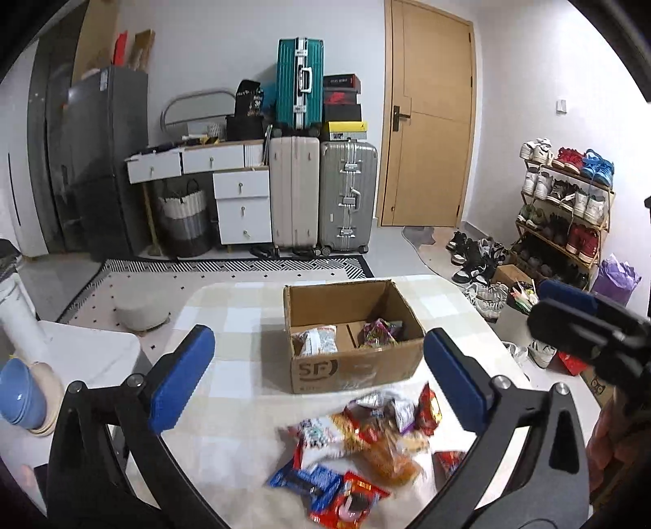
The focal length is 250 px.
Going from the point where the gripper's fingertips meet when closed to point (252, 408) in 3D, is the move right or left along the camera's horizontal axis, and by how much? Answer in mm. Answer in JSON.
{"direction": "left", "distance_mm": 117}

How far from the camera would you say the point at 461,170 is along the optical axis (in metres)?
2.591

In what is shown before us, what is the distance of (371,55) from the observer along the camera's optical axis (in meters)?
1.835

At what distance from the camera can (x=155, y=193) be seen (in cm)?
183.8

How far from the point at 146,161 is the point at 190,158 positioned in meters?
0.390

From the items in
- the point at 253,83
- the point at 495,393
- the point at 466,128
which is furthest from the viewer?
the point at 466,128

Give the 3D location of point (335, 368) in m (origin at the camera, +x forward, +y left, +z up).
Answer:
(0.396, -0.029, -0.192)

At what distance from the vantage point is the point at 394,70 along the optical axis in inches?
77.81

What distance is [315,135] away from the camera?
1849mm

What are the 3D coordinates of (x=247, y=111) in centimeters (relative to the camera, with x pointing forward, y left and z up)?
(170.7, 57.0, 117.2)

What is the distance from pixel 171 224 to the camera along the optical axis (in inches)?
73.09

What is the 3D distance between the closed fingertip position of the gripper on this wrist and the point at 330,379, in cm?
33.1

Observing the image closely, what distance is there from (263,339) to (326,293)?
17.8 centimetres

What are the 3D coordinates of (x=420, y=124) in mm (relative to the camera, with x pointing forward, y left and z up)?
(2295, -1129, 1449)

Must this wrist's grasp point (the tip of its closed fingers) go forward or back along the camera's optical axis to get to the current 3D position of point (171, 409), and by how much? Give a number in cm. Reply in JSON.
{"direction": "back", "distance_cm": 6.7}

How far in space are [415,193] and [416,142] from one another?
0.599 meters

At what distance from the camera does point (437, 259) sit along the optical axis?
2144mm

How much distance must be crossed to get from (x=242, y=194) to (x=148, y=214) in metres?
0.863

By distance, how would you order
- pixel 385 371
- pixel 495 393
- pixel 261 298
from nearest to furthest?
pixel 495 393
pixel 385 371
pixel 261 298

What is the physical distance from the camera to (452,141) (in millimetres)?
2413

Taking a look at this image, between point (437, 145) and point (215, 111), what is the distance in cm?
236.8

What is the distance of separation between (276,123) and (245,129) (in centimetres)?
25.7

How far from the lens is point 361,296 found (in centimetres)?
56.7

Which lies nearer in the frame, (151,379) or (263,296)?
(151,379)

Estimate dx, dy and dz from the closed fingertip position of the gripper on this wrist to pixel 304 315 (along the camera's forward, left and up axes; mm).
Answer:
(439, 31, -104)

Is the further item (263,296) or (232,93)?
(232,93)

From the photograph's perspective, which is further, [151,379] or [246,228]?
[246,228]
